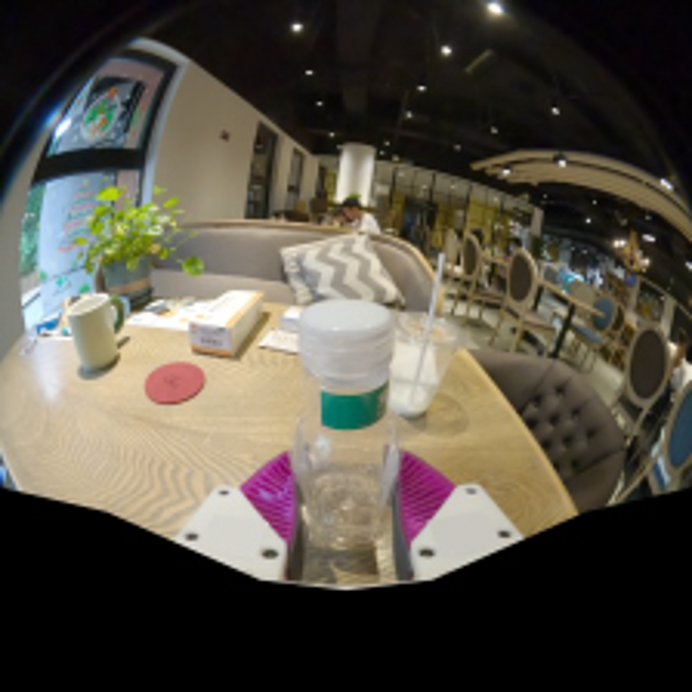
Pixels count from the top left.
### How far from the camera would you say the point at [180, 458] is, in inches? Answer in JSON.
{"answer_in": 8}

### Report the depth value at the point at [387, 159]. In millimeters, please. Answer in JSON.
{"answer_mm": 4763}

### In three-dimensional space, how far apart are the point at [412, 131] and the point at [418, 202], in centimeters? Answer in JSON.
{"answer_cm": 186}

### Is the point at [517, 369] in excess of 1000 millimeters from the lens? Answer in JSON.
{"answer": false}

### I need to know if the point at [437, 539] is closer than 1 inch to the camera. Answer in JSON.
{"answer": false}

